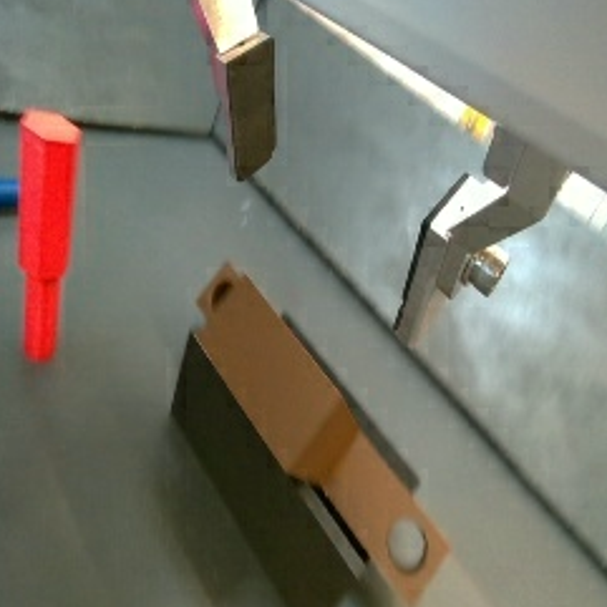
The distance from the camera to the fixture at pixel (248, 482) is 19.2cm.
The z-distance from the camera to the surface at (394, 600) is 21.5cm.
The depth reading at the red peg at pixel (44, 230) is 17.8cm.
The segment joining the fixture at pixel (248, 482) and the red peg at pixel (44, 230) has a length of 13.0cm.
